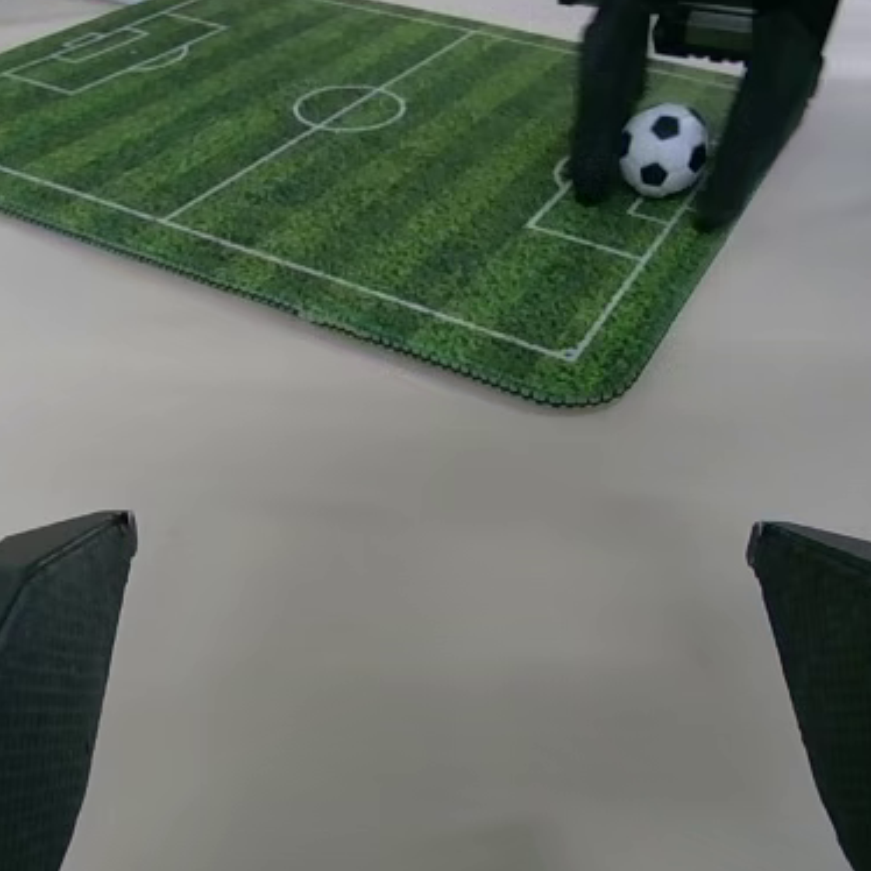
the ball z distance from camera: 227 millimetres
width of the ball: 22 millimetres
